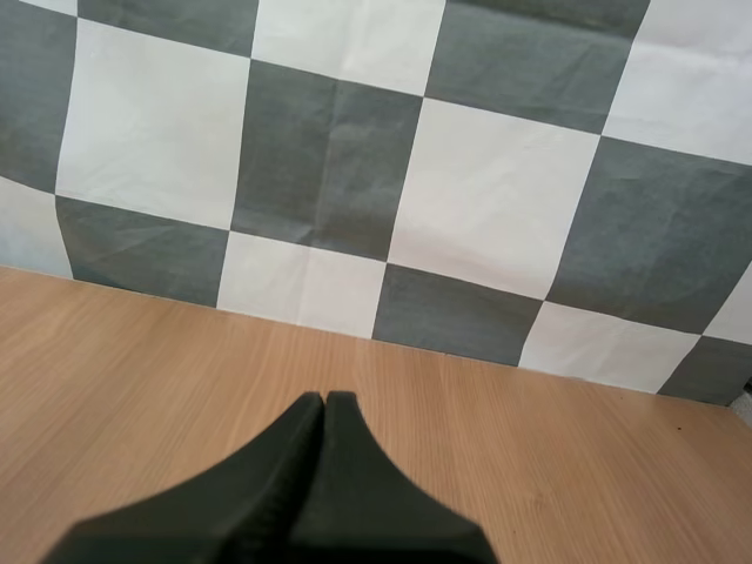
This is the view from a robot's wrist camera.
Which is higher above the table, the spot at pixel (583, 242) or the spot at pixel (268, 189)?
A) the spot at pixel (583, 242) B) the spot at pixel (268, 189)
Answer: A
